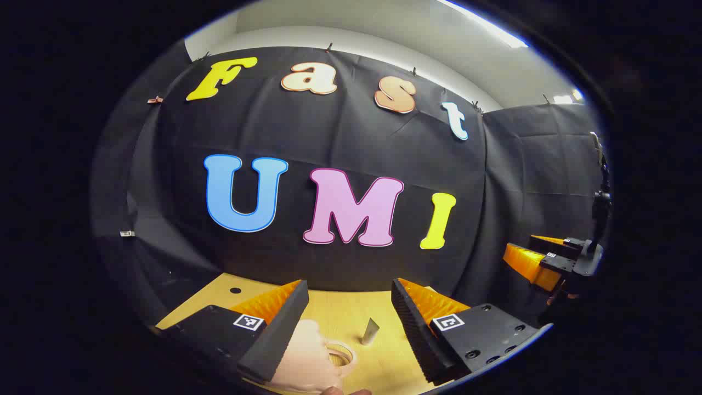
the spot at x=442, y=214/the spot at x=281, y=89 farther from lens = spot at x=442, y=214
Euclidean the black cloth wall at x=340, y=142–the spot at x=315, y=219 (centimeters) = 31.5
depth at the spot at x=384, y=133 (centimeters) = 62.4
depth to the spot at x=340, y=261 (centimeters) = 62.3
